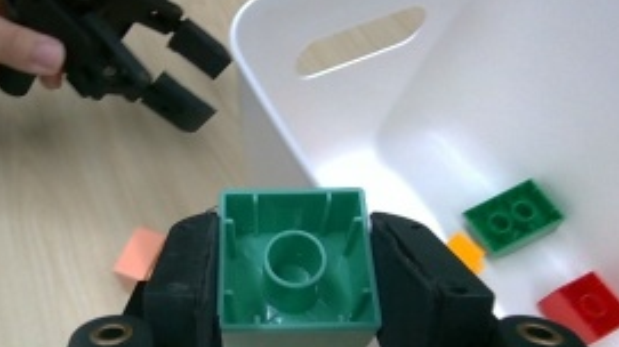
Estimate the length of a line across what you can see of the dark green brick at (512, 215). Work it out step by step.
Real size ~ 3.3 cm
Edges: (500, 194), (527, 242)
Apparent size = sqrt((527 - 500)**2 + (242 - 194)**2) = 55 px
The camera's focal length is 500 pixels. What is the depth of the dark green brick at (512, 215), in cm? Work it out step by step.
Distance = focal length * real size / apparent size = 500 * 3.3 / 55 = 30.0 cm
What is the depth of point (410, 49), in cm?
29.4
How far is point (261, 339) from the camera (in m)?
0.095
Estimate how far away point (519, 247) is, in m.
0.301
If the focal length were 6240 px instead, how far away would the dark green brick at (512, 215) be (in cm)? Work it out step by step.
Distance = focal length * real size / apparent size = 6240 * 3.3 / 55 = 374.4 cm
